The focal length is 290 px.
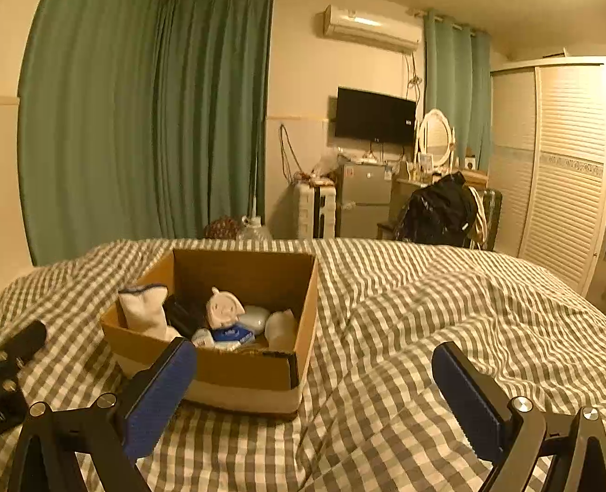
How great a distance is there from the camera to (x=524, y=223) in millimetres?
2077

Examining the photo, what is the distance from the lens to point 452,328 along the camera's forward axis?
0.330 meters

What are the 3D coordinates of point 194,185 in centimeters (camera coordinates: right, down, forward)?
(-92.7, -51.6, 228.8)

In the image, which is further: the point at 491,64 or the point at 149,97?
the point at 491,64

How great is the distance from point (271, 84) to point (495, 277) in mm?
2260

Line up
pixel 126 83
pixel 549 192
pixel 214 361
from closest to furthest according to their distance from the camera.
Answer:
pixel 214 361 < pixel 126 83 < pixel 549 192

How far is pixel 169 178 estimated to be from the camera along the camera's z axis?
7.081 ft

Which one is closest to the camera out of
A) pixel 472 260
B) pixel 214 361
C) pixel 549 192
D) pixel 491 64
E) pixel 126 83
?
pixel 214 361

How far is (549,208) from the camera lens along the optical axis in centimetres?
177.3

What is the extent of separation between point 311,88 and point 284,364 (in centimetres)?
238.2

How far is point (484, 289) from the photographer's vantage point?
0.391 m

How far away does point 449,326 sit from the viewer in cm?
34.4

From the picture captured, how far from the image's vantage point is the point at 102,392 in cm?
22.8

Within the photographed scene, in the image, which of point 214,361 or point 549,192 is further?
point 549,192

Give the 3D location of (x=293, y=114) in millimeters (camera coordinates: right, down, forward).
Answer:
(-84, -1083, 2186)

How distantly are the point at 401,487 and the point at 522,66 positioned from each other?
3.181 metres

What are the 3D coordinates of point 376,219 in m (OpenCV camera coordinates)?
(0.559, -0.203, 2.140)

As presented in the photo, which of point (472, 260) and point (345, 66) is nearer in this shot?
point (472, 260)

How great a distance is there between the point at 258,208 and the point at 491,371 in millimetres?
2265

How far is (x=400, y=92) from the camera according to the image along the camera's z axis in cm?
222.6

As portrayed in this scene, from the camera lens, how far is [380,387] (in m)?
0.242

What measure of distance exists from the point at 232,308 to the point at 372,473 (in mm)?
270

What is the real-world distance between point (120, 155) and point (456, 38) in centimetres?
318.0
